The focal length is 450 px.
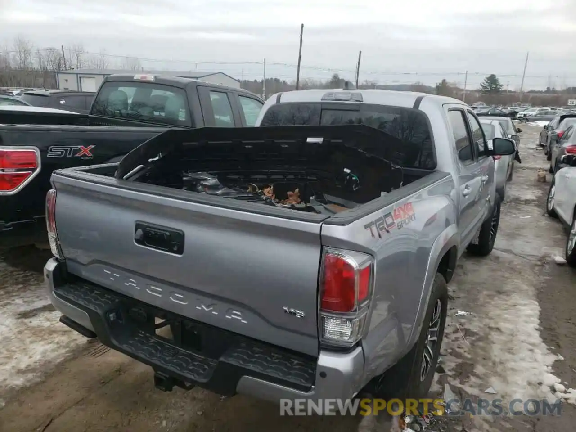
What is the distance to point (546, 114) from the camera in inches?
1919

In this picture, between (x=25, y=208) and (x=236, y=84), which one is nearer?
(x=25, y=208)

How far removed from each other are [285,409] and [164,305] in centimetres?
82

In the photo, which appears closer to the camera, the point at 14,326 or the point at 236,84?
the point at 14,326

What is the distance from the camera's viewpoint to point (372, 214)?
6.72 ft

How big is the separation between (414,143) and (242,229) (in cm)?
209

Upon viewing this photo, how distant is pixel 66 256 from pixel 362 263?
189 cm

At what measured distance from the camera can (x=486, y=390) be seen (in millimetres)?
3240

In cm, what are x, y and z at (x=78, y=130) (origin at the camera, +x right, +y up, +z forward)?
(-194, 79, 420)

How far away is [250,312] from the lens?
2080 mm

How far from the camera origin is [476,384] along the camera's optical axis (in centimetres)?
331

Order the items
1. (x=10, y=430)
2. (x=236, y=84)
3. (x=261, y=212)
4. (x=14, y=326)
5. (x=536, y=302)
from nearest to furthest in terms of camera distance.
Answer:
(x=261, y=212)
(x=10, y=430)
(x=14, y=326)
(x=536, y=302)
(x=236, y=84)

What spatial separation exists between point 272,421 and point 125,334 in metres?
1.08

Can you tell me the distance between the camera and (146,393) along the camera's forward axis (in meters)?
3.05

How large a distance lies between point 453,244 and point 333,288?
1723 mm

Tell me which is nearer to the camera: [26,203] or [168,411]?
[168,411]

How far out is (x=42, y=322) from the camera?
12.7 feet

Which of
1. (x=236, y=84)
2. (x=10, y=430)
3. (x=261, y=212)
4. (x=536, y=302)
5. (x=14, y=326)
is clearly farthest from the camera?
(x=236, y=84)

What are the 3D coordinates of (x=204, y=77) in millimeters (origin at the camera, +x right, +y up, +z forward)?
(-7282, 12071, 39688)

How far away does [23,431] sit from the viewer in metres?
2.66

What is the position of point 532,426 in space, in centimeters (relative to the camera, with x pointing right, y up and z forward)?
(156, -135, 291)

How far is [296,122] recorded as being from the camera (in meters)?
4.24

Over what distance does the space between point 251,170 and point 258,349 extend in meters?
1.48
